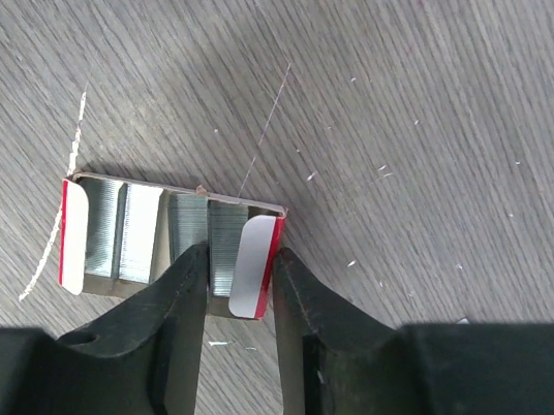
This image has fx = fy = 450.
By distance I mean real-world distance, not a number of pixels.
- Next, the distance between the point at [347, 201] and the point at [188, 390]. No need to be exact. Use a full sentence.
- The distance separating the point at [347, 201] and the point at [188, 390] is roughly 3 in.
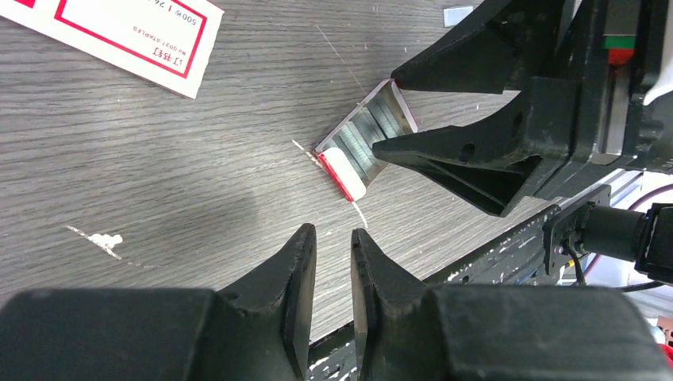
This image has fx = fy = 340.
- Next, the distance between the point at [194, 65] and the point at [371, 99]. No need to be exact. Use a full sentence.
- The distance separating the point at [194, 65] and the point at [371, 99] is roughly 4 in.
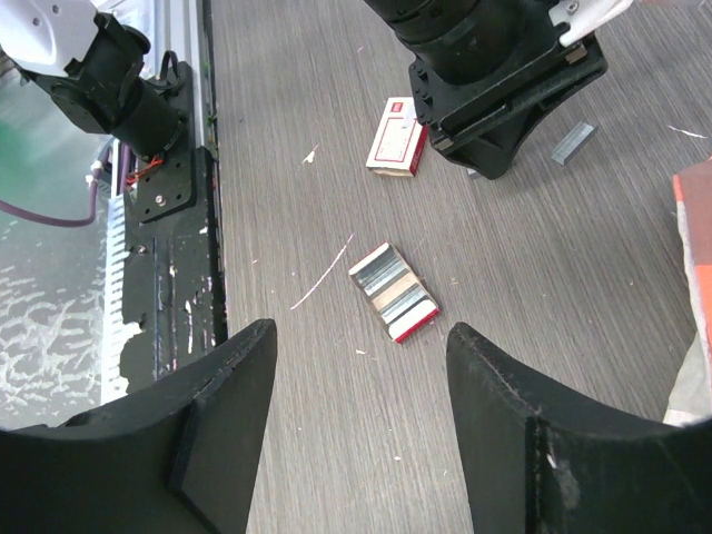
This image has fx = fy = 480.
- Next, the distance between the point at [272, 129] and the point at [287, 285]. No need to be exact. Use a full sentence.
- The distance separating the point at [272, 129] and the point at [287, 285] is roughly 7 in.
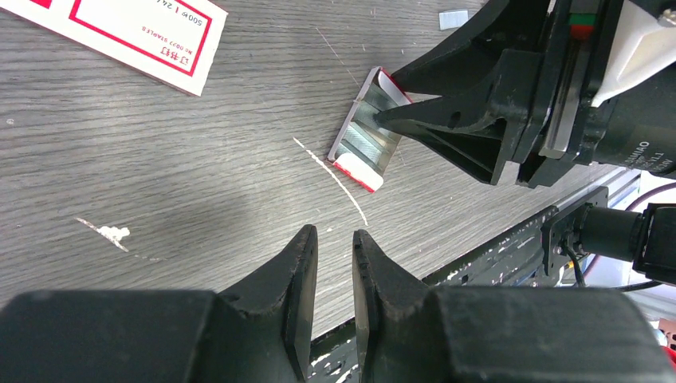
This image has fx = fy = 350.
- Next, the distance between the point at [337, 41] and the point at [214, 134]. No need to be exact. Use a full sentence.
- The distance separating the point at [337, 41] and the point at [214, 134] is roughly 4 in.
